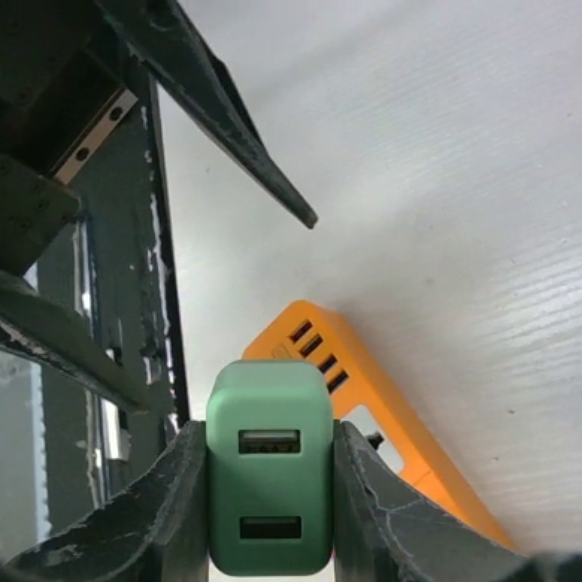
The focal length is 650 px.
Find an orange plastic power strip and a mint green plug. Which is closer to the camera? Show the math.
Orange plastic power strip: pixel (311, 335), depth: about 29.4 cm
Mint green plug: pixel (270, 414), depth: about 12.8 cm
Depths: 12.8 < 29.4
Answer: mint green plug
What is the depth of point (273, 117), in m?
0.37
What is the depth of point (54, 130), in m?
0.24
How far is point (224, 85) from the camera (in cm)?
20.3
